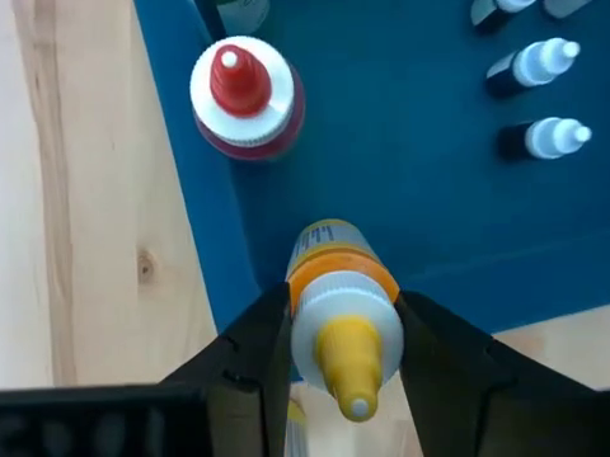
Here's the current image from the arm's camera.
i need the depth for the spot at pixel column 346, row 72
I need it in millimeters.
202
i need the depth for the spot at pixel column 240, row 320
I need it in millimeters.
81
i need the depth for the spot at pixel column 549, row 250
I need it in millimeters.
218
i need the depth for the spot at pixel column 329, row 328
I need it in millimeters.
91
i need the depth for the spot at pixel column 310, row 174
I need it in millimeters.
206
i need the depth for the spot at pixel column 99, row 182
I need it in millimeters.
201
What's the range from the camera to the spot at pixel column 417, row 65 in millimeters?
203
What's the length of the vector from the spot at pixel column 310, row 174 to the spot at pixel column 549, row 250 in millimeters?
135
